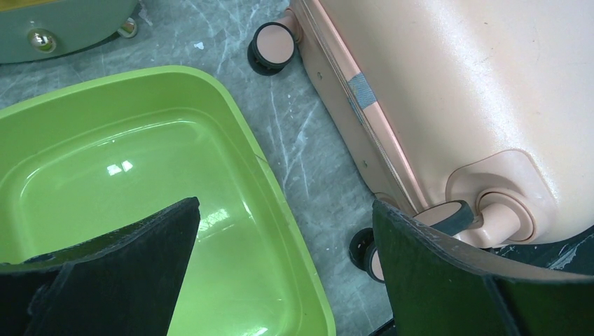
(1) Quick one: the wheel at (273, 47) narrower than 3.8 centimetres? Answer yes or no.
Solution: no
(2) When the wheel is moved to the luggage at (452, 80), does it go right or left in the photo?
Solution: right
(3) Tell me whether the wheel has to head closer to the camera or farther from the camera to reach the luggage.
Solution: closer
